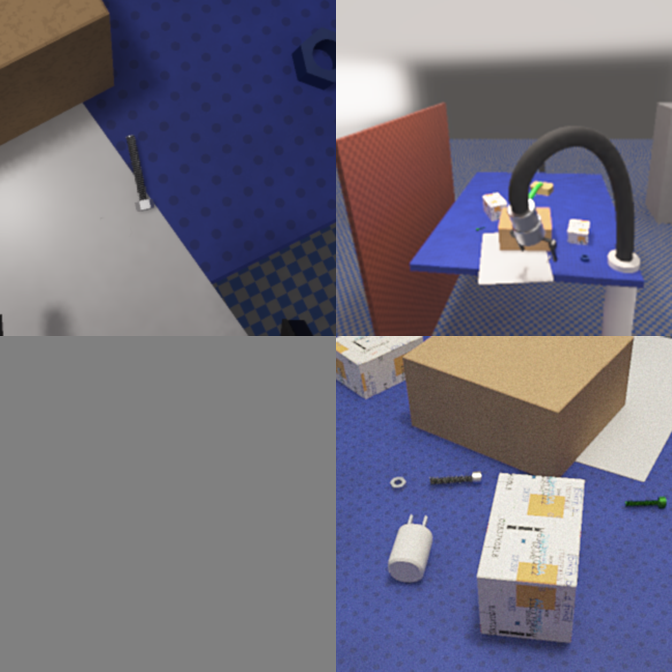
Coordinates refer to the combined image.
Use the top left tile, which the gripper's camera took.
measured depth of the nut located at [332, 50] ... 25.2 cm
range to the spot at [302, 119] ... 25.3 cm
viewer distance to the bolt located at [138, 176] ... 23.3 cm
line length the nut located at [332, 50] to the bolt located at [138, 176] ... 12.1 cm
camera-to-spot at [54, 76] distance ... 18.9 cm
